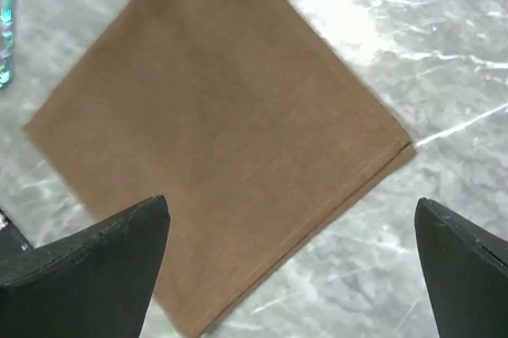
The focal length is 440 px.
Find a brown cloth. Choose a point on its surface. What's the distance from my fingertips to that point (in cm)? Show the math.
Where the fingertips would meet: pixel (289, 209), depth ≈ 14.9 cm
Brown cloth: pixel (209, 101), depth ≈ 34.5 cm
Forward = object depth − fingertip depth = 34.5 − 14.9 = 19.6 cm
Right of the fingertips ≈ -7.0 cm
Down from the fingertips ≈ -6.1 cm
Distance = √(forward² + right² + down²) = √(19.6² + (-7.0)² + (-6.1)²) = 21.7 cm
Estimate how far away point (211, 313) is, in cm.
36.4
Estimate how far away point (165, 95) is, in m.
0.353
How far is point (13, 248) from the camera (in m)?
0.408
